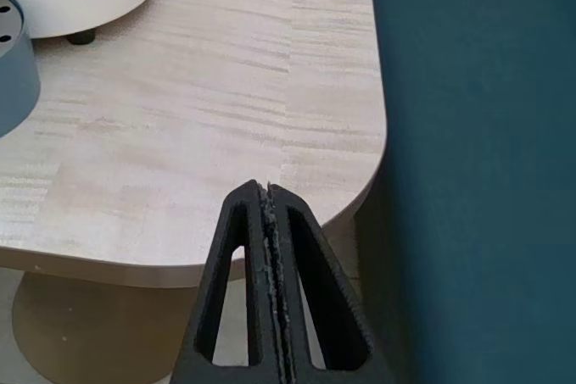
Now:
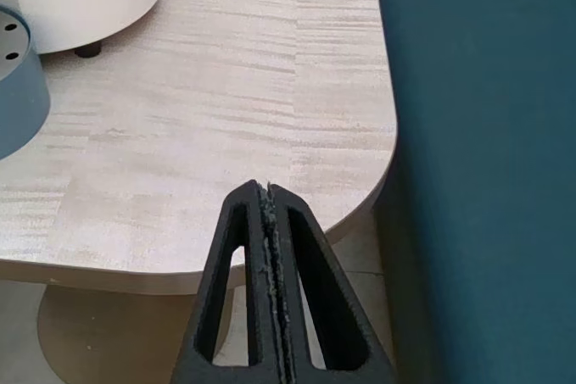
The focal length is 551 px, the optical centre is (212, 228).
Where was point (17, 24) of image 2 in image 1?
[10, 6]
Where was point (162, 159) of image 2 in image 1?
[152, 152]
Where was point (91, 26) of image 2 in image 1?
[85, 13]
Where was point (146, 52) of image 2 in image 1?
[139, 43]
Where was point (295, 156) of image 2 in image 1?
[286, 155]
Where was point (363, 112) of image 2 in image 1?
[354, 115]
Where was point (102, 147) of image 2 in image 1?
[91, 136]
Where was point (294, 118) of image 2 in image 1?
[286, 117]
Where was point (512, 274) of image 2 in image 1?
[489, 283]
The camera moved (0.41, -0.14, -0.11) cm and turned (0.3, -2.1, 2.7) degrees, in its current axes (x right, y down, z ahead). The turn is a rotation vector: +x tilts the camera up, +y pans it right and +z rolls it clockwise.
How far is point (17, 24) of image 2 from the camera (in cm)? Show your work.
Same point in image 1: (10, 6)
Lens distortion: small
With the camera's turn undone = (10, 6) rotated by (-0.3, 2.1, -2.7) degrees = (23, 21)
Disparity in x = 23 − 17 = 6 px, too small to triangulate
Depth by eye ≈ 35.7 cm
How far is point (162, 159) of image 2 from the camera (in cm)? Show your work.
Same point in image 1: (152, 152)
Lens distortion: small
With the camera's turn undone = (152, 152) rotated by (-0.3, 2.1, -2.7) degrees = (169, 158)
Disparity in x = 169 − 162 = 7 px, too small to triangulate
Depth by eye ≈ 34.3 cm
